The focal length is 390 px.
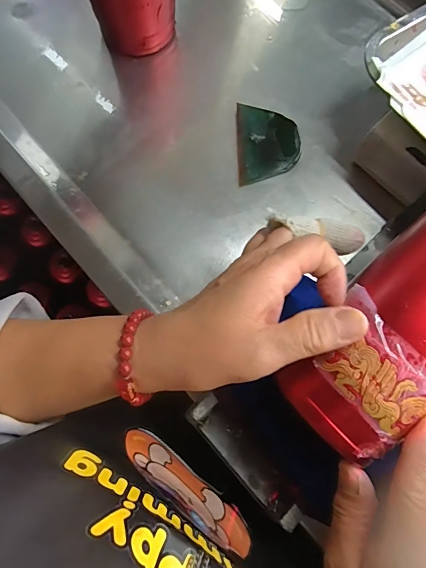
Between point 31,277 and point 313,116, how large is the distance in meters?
0.651

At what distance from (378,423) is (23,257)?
0.763 metres

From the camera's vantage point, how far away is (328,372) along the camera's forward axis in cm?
20.9

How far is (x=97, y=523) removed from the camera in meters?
0.182

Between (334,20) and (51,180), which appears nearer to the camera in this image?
(51,180)

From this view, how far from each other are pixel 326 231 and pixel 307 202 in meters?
0.124

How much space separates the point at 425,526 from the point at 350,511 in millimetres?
39

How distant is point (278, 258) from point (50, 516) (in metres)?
0.168

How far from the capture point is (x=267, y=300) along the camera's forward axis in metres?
0.201

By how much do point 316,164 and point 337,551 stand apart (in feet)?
0.996

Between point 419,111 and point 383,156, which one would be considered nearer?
point 419,111

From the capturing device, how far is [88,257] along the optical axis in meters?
0.329

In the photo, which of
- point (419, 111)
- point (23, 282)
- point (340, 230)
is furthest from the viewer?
point (23, 282)

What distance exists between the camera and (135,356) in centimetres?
21.2

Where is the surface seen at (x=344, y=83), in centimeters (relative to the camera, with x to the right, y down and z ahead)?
(13.3, -20.2, 38.9)

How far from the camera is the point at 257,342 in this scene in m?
0.190

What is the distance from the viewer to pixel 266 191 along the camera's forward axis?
361 millimetres

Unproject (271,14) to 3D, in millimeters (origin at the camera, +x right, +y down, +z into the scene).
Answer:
(62, -286, 410)

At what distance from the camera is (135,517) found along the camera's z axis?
193mm

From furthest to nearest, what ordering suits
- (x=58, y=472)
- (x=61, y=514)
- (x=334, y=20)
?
(x=334, y=20)
(x=58, y=472)
(x=61, y=514)

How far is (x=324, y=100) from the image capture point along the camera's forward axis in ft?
1.252

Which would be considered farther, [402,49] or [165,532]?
[402,49]

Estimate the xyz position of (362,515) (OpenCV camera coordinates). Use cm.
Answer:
(8.2, 12.8, 21.3)
